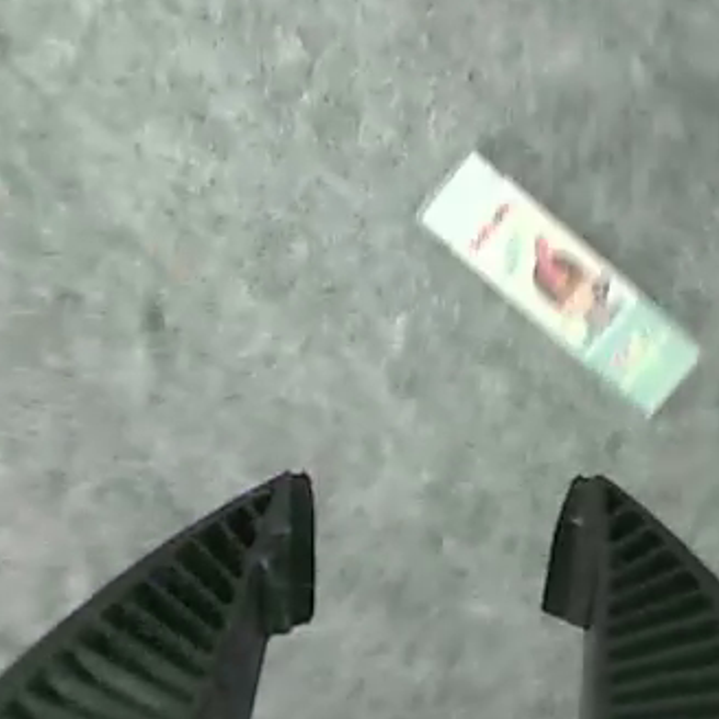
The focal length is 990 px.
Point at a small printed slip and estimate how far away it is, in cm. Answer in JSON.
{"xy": [483, 213], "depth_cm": 19.9}
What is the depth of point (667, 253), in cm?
20.4
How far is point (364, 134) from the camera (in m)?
0.196
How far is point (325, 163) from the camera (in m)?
0.196
